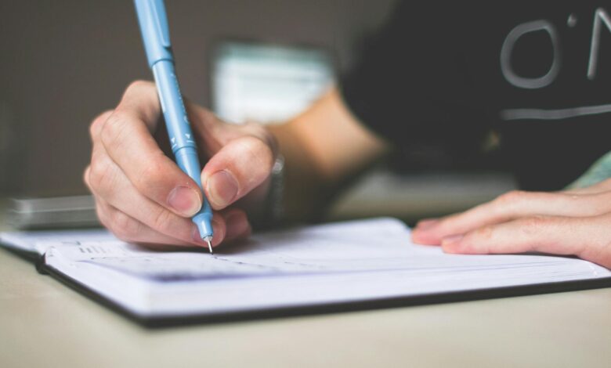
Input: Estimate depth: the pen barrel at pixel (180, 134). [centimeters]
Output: about 30 centimeters
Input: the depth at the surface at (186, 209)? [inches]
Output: about 11 inches
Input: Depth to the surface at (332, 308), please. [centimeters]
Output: about 23 centimeters
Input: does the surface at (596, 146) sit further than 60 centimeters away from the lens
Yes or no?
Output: no
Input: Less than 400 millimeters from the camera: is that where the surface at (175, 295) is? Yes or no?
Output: yes
